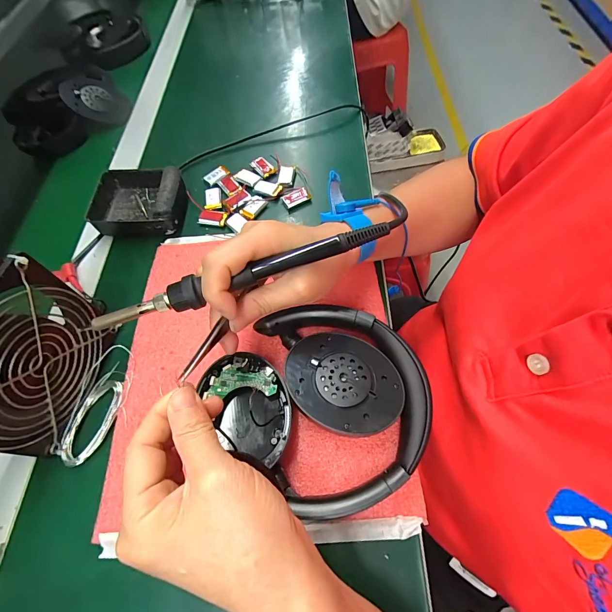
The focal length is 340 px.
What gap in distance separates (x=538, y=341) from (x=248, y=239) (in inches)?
6.99

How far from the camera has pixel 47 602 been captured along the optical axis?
23.0cm

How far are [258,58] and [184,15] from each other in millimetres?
172

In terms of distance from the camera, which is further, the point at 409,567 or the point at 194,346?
the point at 194,346

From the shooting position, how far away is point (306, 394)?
0.807 ft

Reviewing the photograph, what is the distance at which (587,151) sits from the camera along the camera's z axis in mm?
198

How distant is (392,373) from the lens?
0.256 m

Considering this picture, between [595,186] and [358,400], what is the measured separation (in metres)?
0.190

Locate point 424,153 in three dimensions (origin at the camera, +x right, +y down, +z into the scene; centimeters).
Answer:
(21.9, -28.4, 62.8)

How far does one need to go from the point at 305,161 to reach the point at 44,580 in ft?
1.567

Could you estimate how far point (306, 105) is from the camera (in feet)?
1.606

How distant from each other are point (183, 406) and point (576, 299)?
0.216 m

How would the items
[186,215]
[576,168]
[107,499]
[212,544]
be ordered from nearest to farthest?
1. [212,544]
2. [576,168]
3. [107,499]
4. [186,215]

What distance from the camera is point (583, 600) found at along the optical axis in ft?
0.521

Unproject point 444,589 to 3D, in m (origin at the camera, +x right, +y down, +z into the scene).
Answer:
(0.163, 0.332, 0.396)

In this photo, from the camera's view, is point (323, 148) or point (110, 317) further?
point (323, 148)

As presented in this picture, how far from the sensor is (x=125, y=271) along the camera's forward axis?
366mm

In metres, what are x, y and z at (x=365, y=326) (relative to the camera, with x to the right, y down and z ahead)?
(0.049, 0.017, 0.277)

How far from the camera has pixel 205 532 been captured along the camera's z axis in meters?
0.145

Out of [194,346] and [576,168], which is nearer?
[576,168]

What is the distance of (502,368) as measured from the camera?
21.6cm

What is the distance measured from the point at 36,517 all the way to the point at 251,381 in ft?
0.613

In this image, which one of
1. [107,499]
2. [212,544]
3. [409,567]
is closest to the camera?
[212,544]
